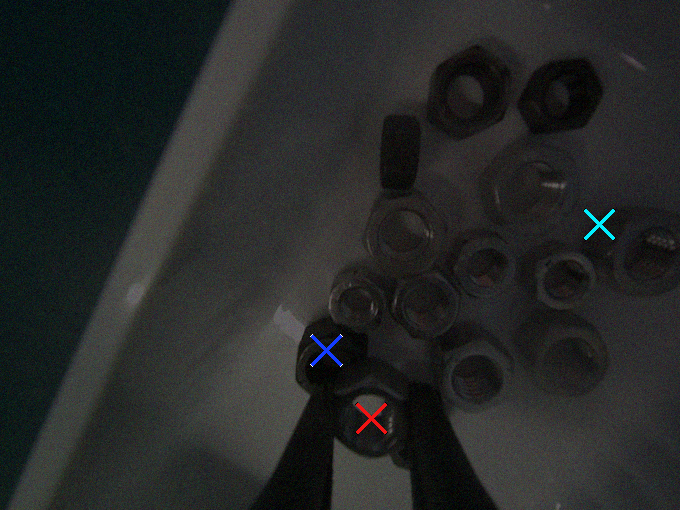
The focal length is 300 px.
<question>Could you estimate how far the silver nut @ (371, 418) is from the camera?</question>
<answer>93 mm</answer>
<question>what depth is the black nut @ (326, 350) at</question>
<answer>98 mm</answer>
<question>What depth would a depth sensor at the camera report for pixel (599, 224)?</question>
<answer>92 mm</answer>
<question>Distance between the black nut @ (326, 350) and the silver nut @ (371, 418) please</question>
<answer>24 mm</answer>
